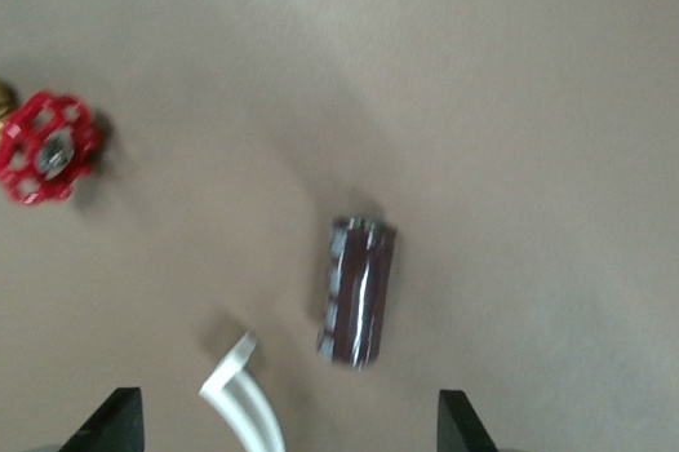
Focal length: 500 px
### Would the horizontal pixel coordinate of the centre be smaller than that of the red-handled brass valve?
No

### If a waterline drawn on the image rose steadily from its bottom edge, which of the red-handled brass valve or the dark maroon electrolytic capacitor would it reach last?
The red-handled brass valve

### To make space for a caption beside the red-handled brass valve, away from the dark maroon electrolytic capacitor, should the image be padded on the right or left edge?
Left

